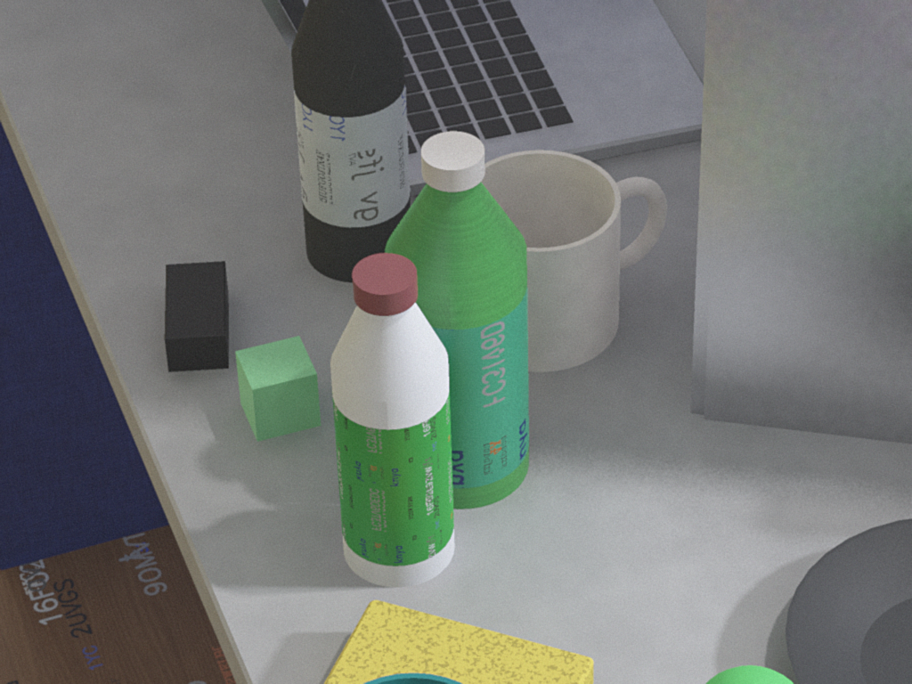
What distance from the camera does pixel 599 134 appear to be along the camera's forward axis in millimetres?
1692

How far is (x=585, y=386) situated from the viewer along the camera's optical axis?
154.6 centimetres

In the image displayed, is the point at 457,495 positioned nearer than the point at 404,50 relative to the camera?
Yes

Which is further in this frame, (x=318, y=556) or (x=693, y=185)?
(x=693, y=185)

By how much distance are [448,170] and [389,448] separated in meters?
0.14

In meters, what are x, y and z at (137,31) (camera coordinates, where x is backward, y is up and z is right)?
(-1.802, 0.193, -0.198)

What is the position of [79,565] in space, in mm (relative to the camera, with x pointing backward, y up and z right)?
(-2526, -194, -328)

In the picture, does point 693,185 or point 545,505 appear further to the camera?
point 693,185

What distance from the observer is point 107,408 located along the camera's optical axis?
244.9cm

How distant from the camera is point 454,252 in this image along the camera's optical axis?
1.38 m

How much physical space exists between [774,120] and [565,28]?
1.322 ft

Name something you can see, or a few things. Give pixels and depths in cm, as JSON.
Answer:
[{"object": "mug", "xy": [578, 270], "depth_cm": 151.5}, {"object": "bottle", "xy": [393, 430], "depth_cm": 136.8}]

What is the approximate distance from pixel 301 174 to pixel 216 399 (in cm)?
13.8

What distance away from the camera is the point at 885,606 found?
1.41m

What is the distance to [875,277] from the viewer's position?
143.9 centimetres

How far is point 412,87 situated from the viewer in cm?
172.9

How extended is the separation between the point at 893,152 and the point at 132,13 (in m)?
0.61

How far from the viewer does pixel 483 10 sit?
5.872 ft
